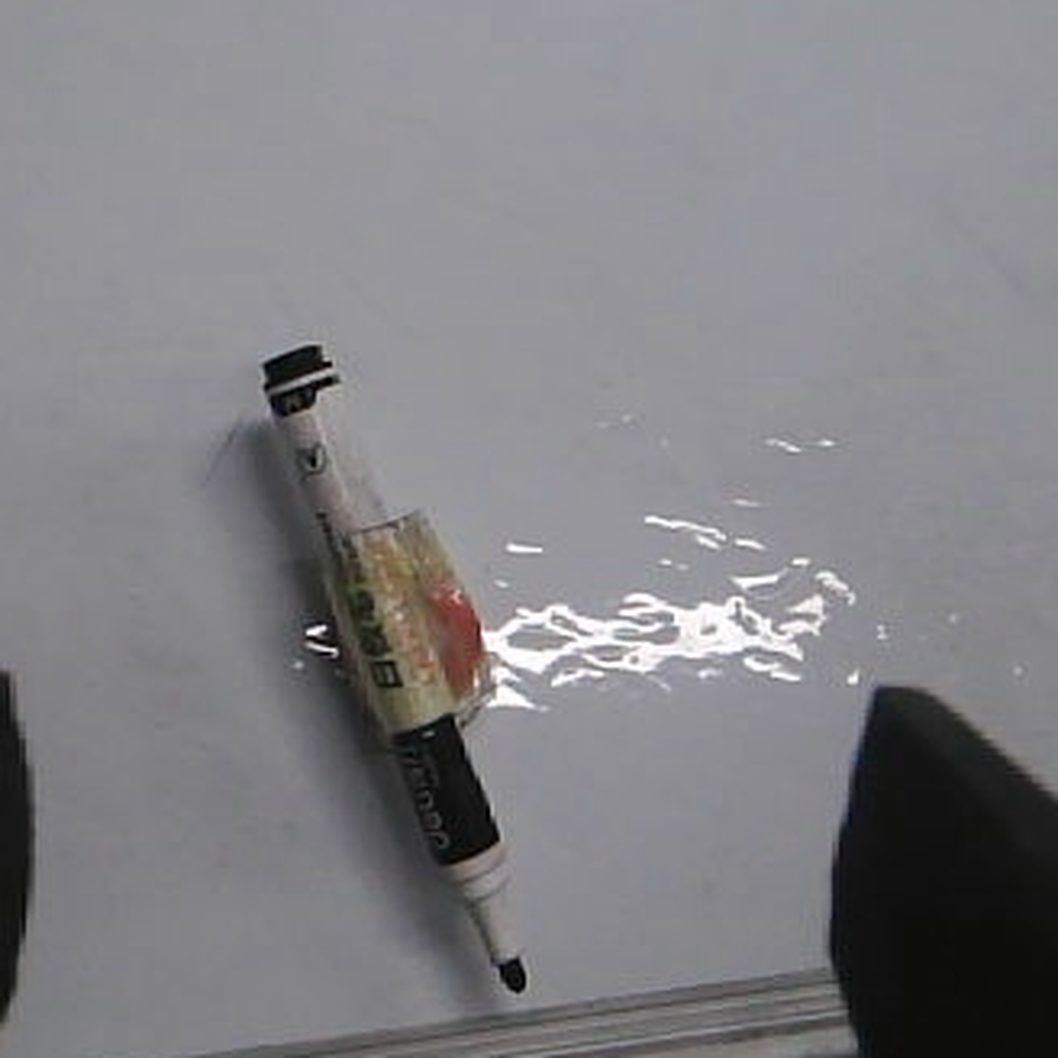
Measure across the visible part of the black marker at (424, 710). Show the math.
Physical span ~ 13.6 cm
Endpoints: (311, 345), (511, 989)
Apparent span = sqrt((511 - 311)**2 + (989 - 345)**2) = 674 px
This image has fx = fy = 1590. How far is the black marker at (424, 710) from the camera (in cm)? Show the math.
Distance = focal length * physical span / apparent span = 1590 * 13.6 / 674 = 32.1 cm
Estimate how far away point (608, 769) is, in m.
0.35
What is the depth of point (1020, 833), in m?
0.09
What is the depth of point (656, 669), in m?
0.35
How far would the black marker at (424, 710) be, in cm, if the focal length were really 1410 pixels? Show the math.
Distance = focal length * physical span / apparent span = 1410 * 13.6 / 674 = 28.5 cm
